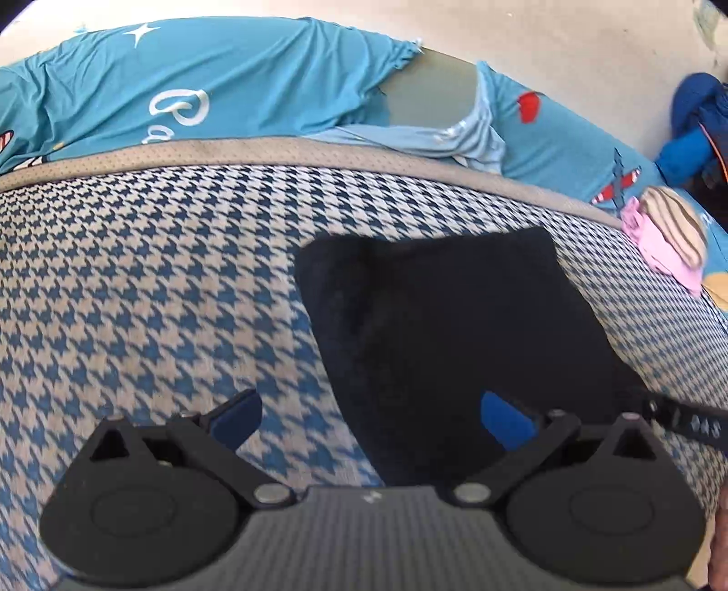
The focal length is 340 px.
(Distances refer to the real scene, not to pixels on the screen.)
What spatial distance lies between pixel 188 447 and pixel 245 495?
25 millimetres

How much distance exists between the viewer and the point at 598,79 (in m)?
0.45

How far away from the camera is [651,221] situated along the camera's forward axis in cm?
50.8

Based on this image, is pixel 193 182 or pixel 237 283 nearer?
pixel 237 283

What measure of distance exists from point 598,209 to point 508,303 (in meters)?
0.50

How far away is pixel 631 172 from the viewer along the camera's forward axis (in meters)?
0.53

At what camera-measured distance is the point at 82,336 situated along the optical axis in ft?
0.54

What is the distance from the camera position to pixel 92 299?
0.18 metres

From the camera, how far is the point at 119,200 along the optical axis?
24.9 centimetres

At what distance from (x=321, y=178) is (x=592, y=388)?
12.82 inches

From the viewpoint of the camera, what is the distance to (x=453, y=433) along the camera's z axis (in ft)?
0.56

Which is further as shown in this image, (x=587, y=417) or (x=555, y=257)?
(x=555, y=257)

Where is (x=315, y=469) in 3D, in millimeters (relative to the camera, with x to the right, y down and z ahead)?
(-30, 81, 164)

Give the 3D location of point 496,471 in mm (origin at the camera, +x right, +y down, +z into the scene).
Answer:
(28, 36, 68)

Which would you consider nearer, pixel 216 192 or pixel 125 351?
pixel 125 351

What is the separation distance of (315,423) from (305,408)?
0.036ft

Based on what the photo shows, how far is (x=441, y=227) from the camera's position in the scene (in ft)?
1.09

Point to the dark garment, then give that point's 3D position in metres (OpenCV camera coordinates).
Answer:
(451, 337), at (0.048, 0.014, 0.204)

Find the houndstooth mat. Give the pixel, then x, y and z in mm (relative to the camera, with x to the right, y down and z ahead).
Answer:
(150, 282), at (-160, -23, 208)
